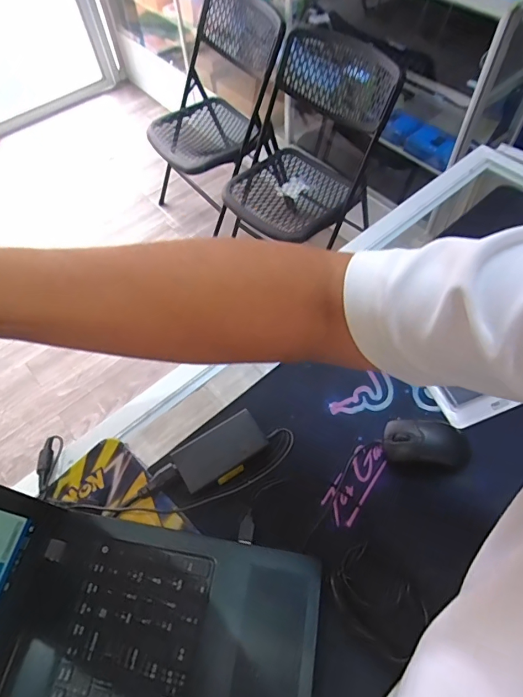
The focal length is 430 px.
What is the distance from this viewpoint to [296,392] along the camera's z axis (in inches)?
20.41

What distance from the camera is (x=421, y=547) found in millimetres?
428

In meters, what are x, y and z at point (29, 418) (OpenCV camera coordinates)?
(-0.856, 0.256, 1.609)

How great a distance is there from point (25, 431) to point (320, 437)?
144.7cm

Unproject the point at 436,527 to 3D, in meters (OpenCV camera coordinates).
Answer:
(0.174, 0.178, 0.437)

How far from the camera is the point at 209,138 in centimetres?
231.7

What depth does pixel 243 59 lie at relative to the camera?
2.006 metres

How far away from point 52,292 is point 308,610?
1.096 ft

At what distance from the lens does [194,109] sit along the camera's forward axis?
213.3cm

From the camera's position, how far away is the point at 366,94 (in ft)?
5.346

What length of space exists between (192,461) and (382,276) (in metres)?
0.284

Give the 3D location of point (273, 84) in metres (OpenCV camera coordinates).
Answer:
(0.050, -1.149, 1.862)

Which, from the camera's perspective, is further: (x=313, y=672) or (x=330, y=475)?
(x=330, y=475)

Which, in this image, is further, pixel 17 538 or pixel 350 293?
pixel 17 538

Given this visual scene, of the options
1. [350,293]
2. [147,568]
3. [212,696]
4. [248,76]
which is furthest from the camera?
[248,76]

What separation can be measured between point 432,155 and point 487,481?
5.196ft

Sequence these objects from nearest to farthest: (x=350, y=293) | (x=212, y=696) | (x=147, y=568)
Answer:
(x=350, y=293), (x=212, y=696), (x=147, y=568)

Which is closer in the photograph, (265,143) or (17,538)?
(17,538)

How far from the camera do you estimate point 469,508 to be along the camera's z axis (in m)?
0.444

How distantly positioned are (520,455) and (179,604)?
1.210 feet

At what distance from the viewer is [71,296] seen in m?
0.267

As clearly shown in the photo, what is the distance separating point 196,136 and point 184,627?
2380 mm

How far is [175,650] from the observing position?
373mm
